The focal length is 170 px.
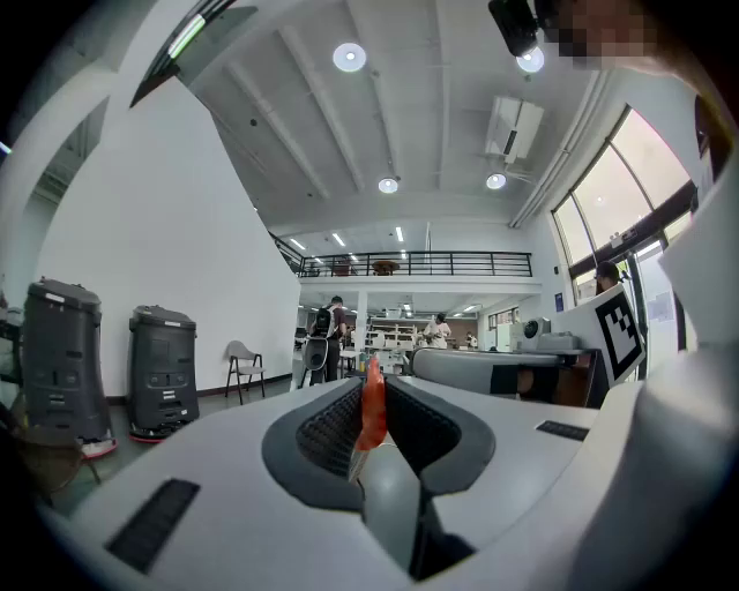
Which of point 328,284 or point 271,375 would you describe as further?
point 328,284

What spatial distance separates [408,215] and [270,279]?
4664mm

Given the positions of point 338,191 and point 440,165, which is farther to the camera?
point 338,191

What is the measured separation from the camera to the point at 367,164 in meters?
4.677

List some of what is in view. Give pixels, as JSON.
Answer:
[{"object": "shrimp", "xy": [372, 404]}]

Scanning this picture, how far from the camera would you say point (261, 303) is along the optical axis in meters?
2.589

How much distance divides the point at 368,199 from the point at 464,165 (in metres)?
3.311

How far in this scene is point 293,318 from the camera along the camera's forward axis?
3.430 metres

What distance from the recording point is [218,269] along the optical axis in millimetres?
1817

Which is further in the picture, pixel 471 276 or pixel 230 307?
pixel 471 276

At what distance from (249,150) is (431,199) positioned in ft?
19.511

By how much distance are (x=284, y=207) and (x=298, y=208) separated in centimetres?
57.8

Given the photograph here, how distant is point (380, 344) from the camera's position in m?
4.799

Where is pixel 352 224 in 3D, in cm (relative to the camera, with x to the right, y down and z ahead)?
(-59.6, -247.8, 587.5)

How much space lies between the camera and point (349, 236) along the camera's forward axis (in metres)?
7.563

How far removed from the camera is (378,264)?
18.061 feet

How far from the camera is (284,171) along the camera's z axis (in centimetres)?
460.8

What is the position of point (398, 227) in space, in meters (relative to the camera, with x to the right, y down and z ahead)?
(1.155, -2.638, 6.573)
